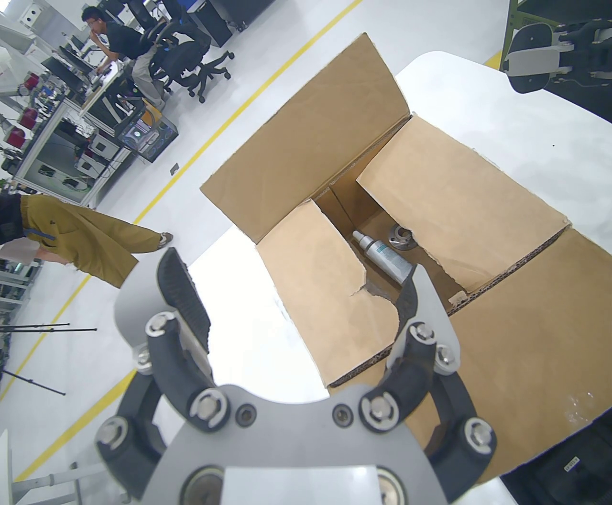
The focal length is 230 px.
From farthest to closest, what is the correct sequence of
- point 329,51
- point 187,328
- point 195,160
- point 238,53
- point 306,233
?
point 238,53, point 195,160, point 329,51, point 306,233, point 187,328

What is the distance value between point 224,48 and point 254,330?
11.985 feet

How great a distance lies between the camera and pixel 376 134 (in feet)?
1.077

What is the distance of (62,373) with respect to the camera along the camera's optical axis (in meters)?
2.072

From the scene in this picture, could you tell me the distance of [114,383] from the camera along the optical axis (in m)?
1.645

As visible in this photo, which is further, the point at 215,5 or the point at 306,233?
the point at 215,5

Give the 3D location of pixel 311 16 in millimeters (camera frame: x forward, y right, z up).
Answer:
(2068, 135, 2300)

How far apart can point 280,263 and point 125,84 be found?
3678 mm

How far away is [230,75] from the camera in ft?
7.628

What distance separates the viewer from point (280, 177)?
1.111ft

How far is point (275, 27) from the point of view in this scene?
7.636ft

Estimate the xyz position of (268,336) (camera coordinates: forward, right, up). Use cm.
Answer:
(49.7, -6.3, -17.8)

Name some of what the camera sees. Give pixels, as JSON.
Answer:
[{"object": "metal ring", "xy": [400, 236]}]

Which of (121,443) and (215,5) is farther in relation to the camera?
(215,5)

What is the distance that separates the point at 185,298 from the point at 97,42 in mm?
3939

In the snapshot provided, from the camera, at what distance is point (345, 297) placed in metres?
0.280

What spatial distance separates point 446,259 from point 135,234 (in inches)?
76.32

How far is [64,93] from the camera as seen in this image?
208.7 cm
